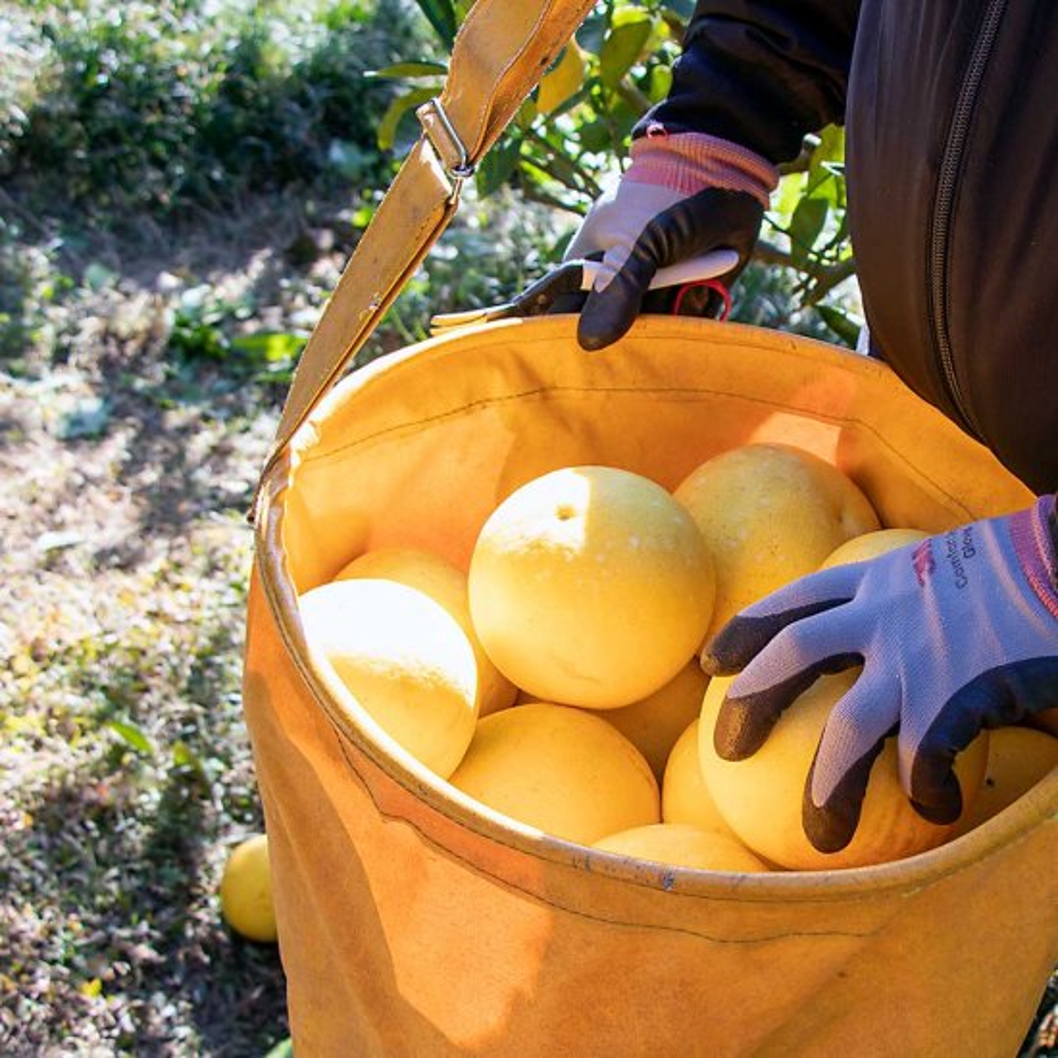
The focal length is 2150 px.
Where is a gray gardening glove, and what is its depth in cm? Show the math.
Position in the image: (666, 222)
Edge pixels: (578, 327), (745, 149)
Apparent size = √((745 − 578)² + (327 − 149)²) = 244 px
Physical size ≈ 15.0 cm
Distance = focal length × physical size / apparent size = 2150 × 15.0 / 244 = 132.2 cm
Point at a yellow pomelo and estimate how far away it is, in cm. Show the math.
Position in the image: (783, 785)
Edge pixels: (703, 758), (968, 805)
Apparent size = √((968 − 703)² + (805 − 758)²) = 269 px
Physical size ≈ 13.4 cm
Distance = focal length × physical size / apparent size = 2150 × 13.4 / 269 = 107.1 cm
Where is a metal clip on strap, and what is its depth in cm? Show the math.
Position in the image: (445, 143)
Edge pixels: (426, 102), (464, 179)
Apparent size = √((464 − 426)² + (179 − 102)²) = 86 px
Physical size ≈ 4.5 cm
Distance = focal length × physical size / apparent size = 2150 × 4.5 / 86 = 112.5 cm
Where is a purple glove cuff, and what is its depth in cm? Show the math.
Position in the image: (699, 164)
Edge pixels: (631, 152), (778, 177)
Apparent size = √((778 − 631)² + (177 − 152)²) = 149 px
Physical size ≈ 9.1 cm
Distance = focal length × physical size / apparent size = 2150 × 9.1 / 149 = 131.3 cm
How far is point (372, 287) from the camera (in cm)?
114.3
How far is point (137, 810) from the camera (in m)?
1.645
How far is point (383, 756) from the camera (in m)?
1.015
